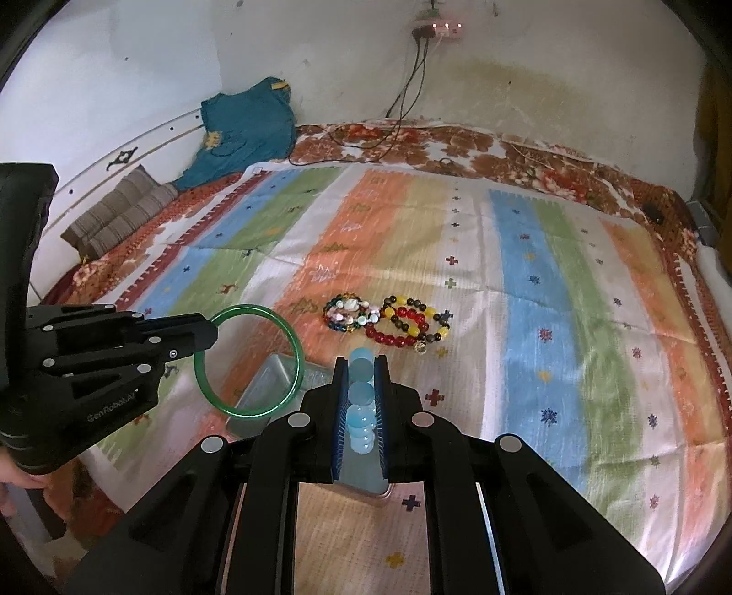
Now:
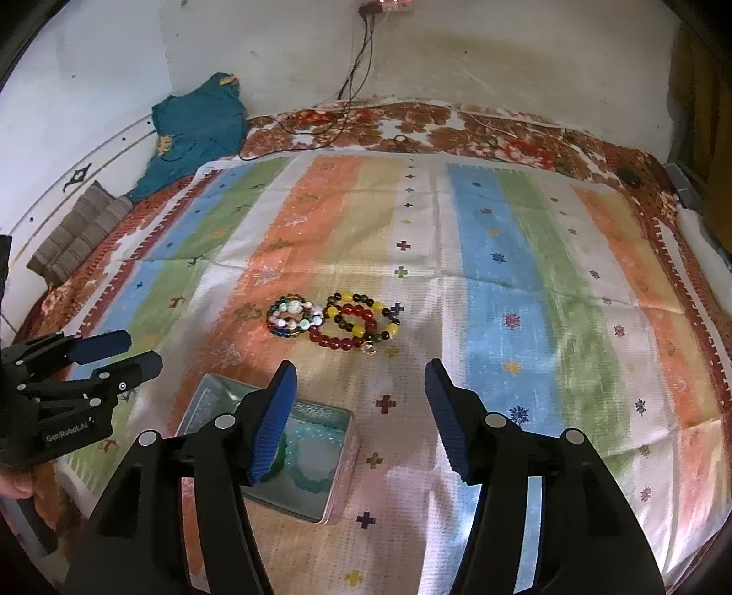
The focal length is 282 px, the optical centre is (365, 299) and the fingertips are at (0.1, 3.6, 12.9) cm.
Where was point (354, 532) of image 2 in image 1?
[399, 515]
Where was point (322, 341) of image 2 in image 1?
[378, 337]
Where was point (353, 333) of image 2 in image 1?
[408, 332]
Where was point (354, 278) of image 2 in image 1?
[407, 284]
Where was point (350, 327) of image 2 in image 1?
[406, 327]
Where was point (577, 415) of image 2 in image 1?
[597, 423]
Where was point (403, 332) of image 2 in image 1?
[452, 336]
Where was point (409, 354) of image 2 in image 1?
[456, 355]
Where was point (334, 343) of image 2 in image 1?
[389, 340]
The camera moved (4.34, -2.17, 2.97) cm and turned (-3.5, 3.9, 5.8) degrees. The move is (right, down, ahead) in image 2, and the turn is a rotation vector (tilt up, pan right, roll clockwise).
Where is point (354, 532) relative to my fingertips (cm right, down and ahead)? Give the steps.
Same point in image 1: (399, 515)
Lens distortion: too large to triangulate
Depth ≈ 17.4 cm
Right of the camera ≈ -0.9 cm
Down from the camera ≈ 19.3 cm
Offset = (right, down, depth) - fingertips = (-0.9, 19.3, 17.4) - (0.1, 3.6, 12.9) = (-1.0, 15.7, 4.5) cm
Between the fingers? no
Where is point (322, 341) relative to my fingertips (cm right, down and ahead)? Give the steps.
Same point in image 1: (378, 337)
Lens distortion: small
Corrected for the turn = (378, 337) rotated by (3.5, -3.9, -5.8) degrees = (362, 319)
Parallax in x = 362 - 322 = 40 px
Pixels from centre = 362 - 365 = -3 px
Depth = (focal length · move right - pixels from centre · move ahead) / parallax = (282 · 4.34 - (-3) · 2.97) / 40 = (1223.88 - (-8.91)) / 40 = 1232.79 / 40 = 30.8 cm
Right of the camera = (x - centre x) · depth / focal length = (322 - 365) · 30.8 / 282 = -4.7 cm
Down from the camera = (y - centre y) · depth / focal length = (341 - 299) · 30.8 / 282 = 4.6 cm
Offset = (right, down, depth) - fingertips = (-4.7, 4.6, 30.8) - (0.1, 3.6, 12.9) = (-4.8, 1.0, 17.9) cm
Between the fingers? no
